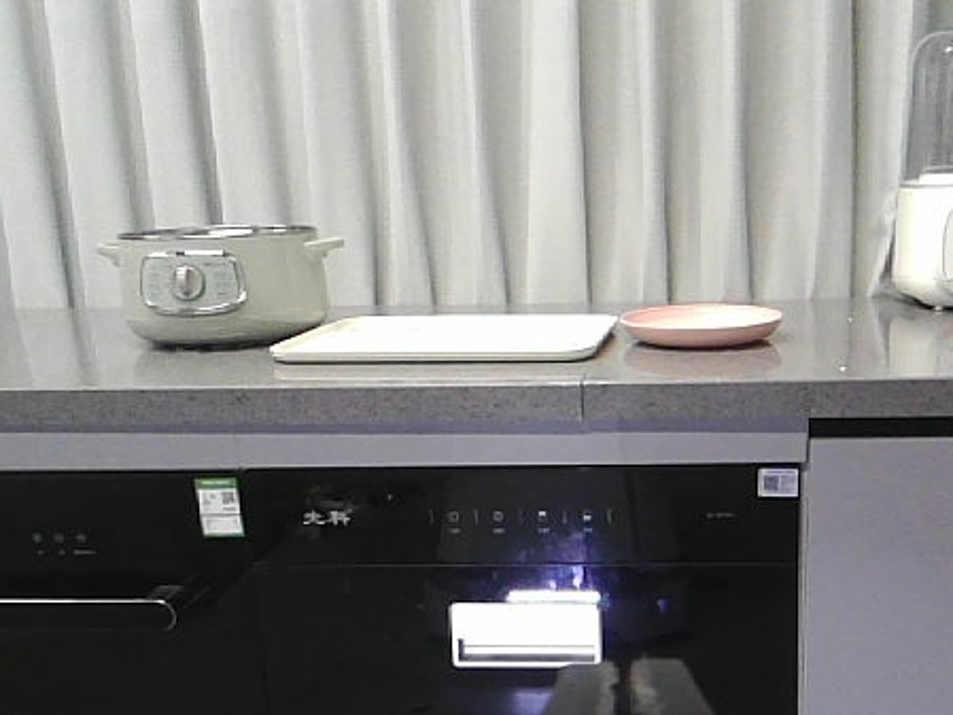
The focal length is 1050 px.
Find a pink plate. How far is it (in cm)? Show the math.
Pixel: (733, 327)
Opposite edges: (622, 325), (777, 325)
Size in pixels = 777 - 622 = 155 px
True size ≈ 18.2 cm
Distance = focal length * true size / size in pixels = 1050 * 18.2 / 155 = 123.3 cm
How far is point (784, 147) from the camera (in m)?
1.61
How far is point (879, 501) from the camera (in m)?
1.08
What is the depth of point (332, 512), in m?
1.13
